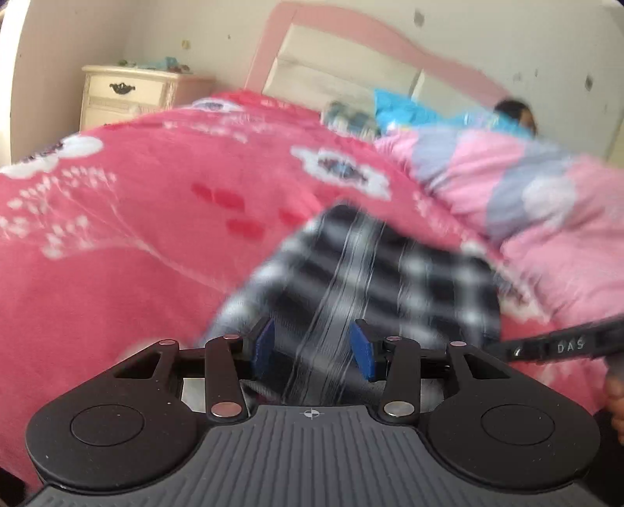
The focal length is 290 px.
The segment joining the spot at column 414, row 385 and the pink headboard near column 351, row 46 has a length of 52.6 inches.
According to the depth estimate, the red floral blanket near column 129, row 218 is 9.3 inches from the camera.
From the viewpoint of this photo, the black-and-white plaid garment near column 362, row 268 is 10.3 inches away.
